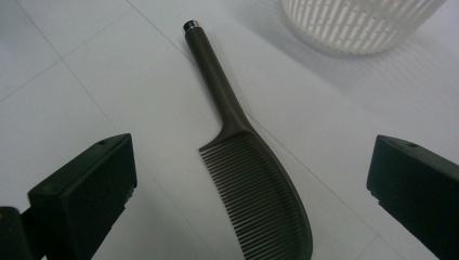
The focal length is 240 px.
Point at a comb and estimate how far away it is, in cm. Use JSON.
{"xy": [260, 183], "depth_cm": 17.3}
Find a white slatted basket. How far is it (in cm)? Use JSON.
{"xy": [357, 21], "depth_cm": 17.1}
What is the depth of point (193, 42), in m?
0.209
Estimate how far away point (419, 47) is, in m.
0.205
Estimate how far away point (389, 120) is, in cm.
18.5
